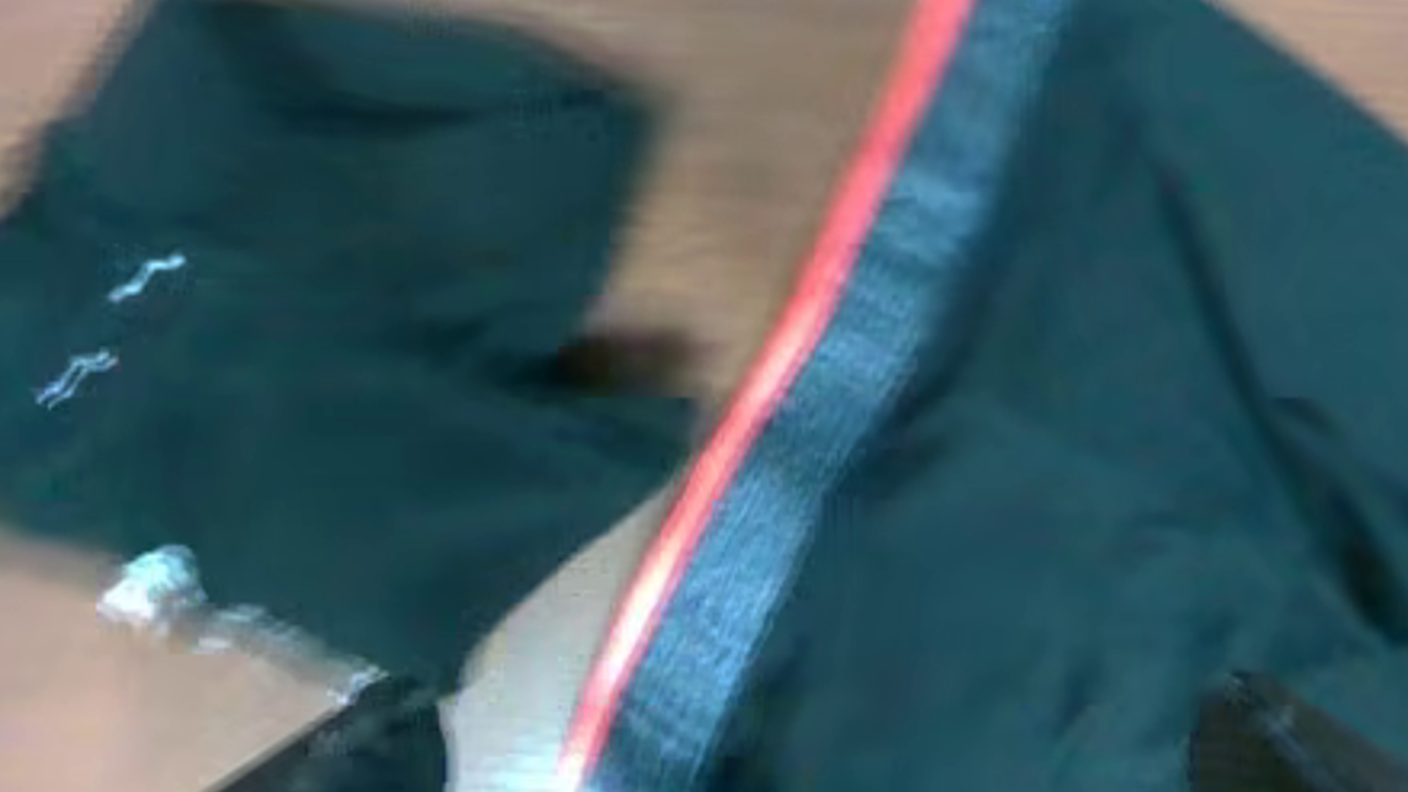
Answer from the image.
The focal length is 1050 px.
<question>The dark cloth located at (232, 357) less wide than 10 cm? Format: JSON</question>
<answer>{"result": false}</answer>
